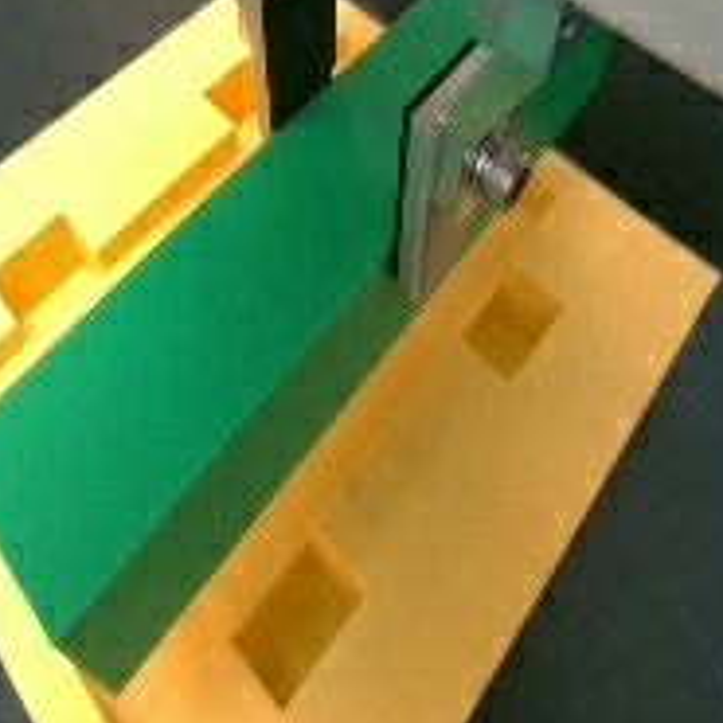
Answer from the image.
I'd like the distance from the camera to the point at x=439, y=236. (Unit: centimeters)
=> about 13.5 centimeters
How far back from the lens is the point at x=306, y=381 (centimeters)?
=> about 13.4 centimeters
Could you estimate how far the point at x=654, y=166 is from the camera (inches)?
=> about 11.4 inches
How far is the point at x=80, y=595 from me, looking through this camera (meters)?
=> about 0.104 meters
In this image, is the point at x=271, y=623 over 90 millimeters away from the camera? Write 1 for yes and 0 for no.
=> 1
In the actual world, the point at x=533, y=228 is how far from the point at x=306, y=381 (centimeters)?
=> about 13.0 centimeters
